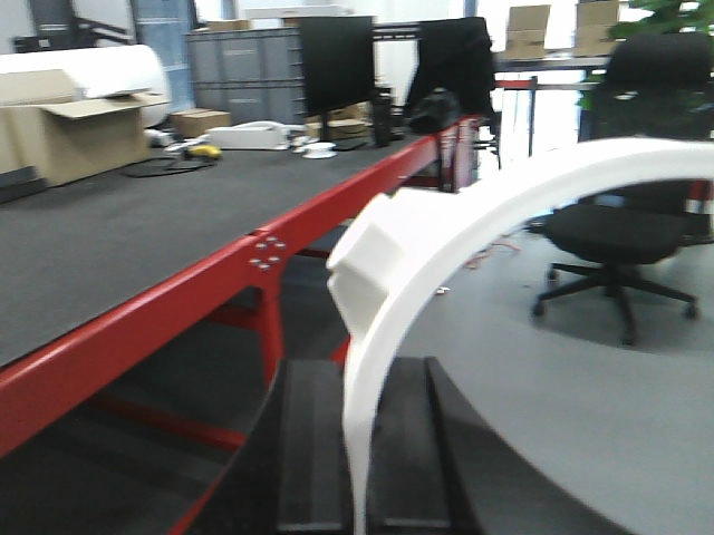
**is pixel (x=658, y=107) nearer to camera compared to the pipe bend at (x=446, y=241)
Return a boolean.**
False

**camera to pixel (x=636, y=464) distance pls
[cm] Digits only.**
150.9

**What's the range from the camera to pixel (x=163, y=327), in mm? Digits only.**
981

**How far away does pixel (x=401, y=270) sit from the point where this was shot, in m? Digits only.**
0.102

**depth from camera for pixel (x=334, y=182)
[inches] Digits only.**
61.3

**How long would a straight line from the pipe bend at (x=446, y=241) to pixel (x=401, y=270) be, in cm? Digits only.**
1.0

